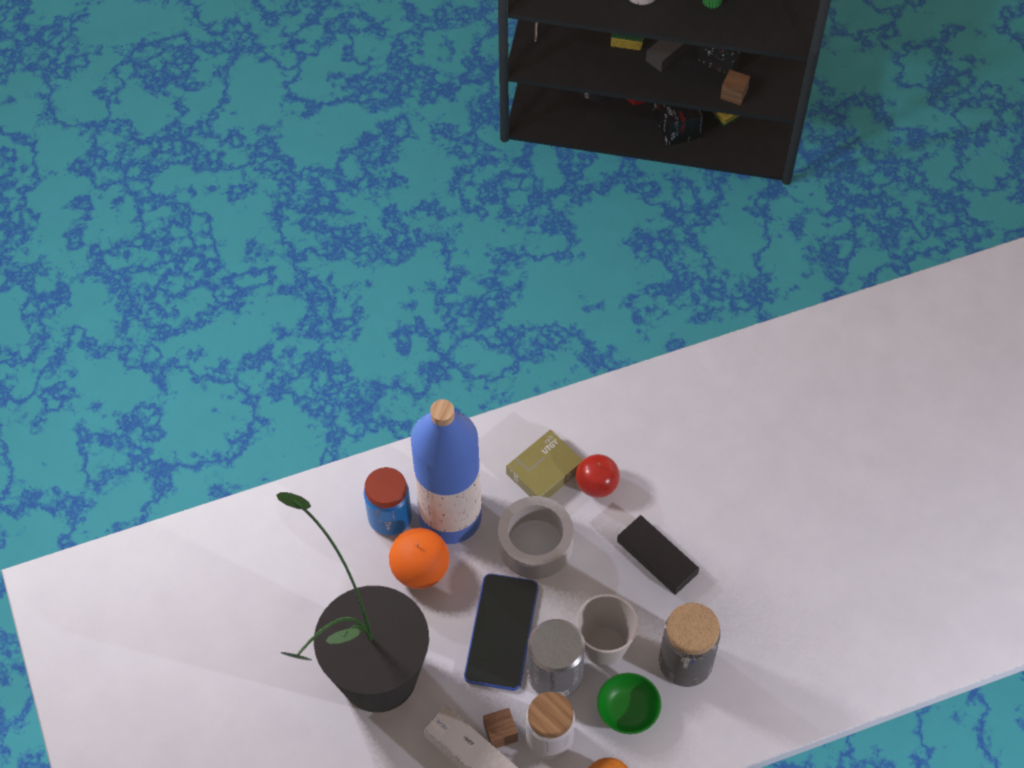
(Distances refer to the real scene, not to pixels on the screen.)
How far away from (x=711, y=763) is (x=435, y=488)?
0.511 metres

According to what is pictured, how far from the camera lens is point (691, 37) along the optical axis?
3.398 m

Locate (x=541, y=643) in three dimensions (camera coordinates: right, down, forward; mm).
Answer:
(38, 335, 2351)

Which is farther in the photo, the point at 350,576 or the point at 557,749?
the point at 557,749

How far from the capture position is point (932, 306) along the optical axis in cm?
273.0

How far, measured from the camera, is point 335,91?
3.829 m

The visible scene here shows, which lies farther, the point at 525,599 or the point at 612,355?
the point at 612,355

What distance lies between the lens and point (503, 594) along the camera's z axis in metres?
2.495

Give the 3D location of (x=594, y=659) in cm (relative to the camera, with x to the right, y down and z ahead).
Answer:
(11.0, 36.8, 243.1)

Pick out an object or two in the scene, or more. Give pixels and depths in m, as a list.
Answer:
- jar [689, 644]: 2.329 m

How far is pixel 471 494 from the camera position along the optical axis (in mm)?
2437

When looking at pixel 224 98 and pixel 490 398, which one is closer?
pixel 490 398

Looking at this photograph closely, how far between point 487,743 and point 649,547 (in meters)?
0.360

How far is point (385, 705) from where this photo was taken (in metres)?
2.380

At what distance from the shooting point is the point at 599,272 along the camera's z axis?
360.3 cm

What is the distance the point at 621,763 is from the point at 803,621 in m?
0.338

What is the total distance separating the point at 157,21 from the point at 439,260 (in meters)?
0.876

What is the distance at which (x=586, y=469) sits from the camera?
253.8 centimetres
